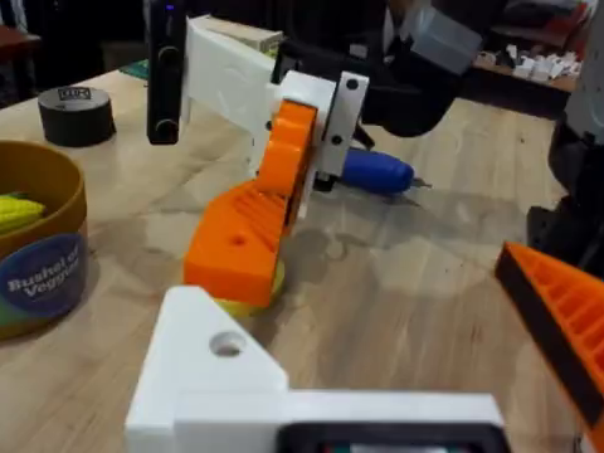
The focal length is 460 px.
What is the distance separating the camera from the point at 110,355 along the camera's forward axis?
325mm

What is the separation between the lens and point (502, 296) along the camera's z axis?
1.446ft

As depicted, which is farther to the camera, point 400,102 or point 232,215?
point 400,102

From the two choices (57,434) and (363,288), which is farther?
(363,288)

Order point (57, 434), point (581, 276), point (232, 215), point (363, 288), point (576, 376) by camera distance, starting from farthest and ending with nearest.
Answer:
point (363, 288), point (57, 434), point (232, 215), point (581, 276), point (576, 376)

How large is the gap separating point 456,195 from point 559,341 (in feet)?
1.46

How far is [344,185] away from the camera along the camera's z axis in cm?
57.4

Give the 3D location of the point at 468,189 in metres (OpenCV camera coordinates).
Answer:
(0.217, -0.048, 0.608)

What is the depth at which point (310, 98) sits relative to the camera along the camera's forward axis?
0.26 metres

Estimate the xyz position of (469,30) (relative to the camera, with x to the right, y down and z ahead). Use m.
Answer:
(0.128, -0.150, 0.357)

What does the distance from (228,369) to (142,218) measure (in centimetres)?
37.3

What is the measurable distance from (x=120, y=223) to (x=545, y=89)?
1.68m

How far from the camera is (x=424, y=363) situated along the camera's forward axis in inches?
14.22

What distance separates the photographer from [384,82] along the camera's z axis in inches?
14.51

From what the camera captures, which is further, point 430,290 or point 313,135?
point 430,290

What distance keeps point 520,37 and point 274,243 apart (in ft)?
5.90

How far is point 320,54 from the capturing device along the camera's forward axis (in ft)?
0.99

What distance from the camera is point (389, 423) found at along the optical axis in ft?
0.32

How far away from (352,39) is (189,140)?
331mm

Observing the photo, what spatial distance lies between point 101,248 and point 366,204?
0.967ft

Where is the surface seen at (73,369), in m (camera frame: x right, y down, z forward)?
(-0.159, 0.099, 0.312)

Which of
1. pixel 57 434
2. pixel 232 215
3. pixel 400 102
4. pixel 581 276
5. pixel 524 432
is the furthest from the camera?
pixel 400 102

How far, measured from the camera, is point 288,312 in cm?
38.4
